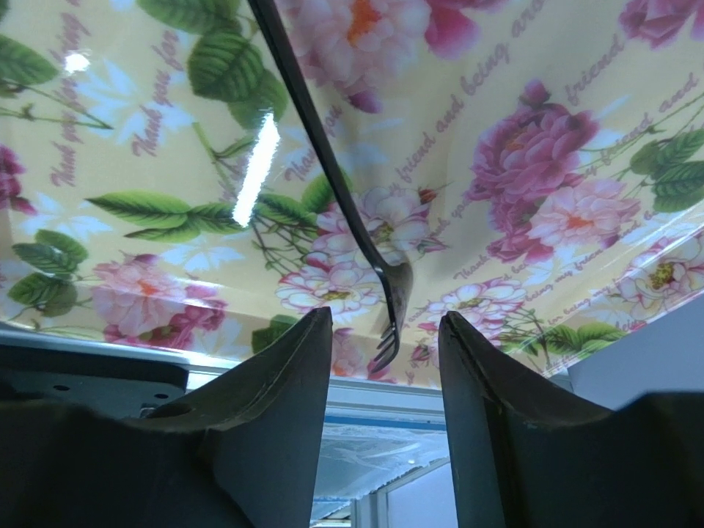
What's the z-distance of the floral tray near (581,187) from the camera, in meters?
0.126 meters
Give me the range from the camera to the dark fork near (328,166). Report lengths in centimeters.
10.9 centimeters
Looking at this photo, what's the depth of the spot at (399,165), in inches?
4.7 inches
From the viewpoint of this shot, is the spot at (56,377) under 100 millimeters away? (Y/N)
N
